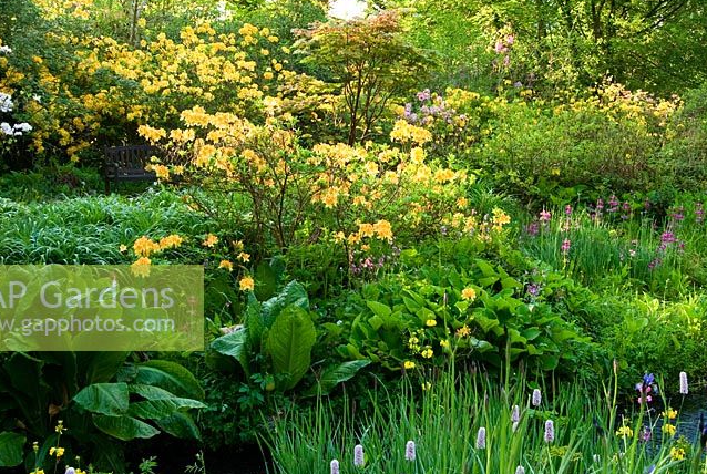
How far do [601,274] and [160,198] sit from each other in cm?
366

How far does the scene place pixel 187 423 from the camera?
3.62 metres

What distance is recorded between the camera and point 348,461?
7.79 feet

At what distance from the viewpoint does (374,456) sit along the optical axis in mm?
2345

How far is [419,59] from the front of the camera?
28.0 ft

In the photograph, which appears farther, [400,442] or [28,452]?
[28,452]

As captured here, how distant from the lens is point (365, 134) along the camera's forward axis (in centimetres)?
880

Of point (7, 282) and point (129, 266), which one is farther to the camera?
point (129, 266)

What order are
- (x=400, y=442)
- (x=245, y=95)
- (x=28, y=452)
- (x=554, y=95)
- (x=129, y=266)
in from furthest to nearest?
1. (x=554, y=95)
2. (x=245, y=95)
3. (x=129, y=266)
4. (x=28, y=452)
5. (x=400, y=442)

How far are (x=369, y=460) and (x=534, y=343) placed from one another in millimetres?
2097

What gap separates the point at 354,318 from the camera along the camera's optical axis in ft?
14.8

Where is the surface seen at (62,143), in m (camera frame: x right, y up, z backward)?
(-3.64, 1.17, -10.19)

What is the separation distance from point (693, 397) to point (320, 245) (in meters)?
2.46

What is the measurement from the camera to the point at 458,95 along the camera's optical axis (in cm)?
1062

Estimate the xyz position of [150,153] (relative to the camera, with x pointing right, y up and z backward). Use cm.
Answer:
(-247, 102, -985)

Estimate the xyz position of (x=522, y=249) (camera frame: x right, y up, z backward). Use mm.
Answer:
(1317, -99, -6198)

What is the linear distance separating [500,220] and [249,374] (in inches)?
82.9

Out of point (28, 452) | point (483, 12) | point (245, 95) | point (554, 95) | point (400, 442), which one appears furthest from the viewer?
point (483, 12)

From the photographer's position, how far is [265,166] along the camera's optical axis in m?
5.02

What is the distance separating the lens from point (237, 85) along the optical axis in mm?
11321

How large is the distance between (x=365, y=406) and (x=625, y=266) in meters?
3.06

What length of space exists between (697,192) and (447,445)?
7.51 m
